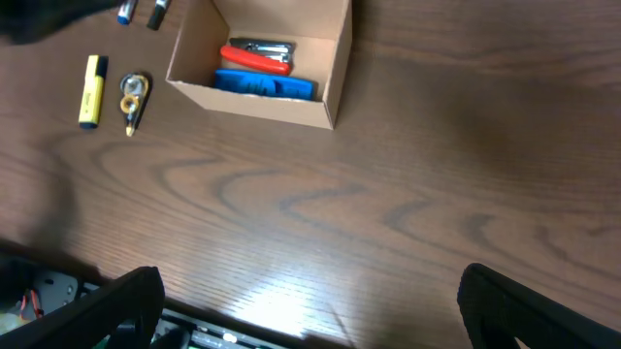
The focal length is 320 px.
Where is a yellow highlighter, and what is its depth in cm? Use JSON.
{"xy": [91, 91], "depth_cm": 47.7}
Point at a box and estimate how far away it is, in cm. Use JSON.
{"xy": [330, 92], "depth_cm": 34.7}
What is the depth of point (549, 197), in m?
0.37
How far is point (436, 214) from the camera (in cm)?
38.4
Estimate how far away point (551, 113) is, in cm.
38.2
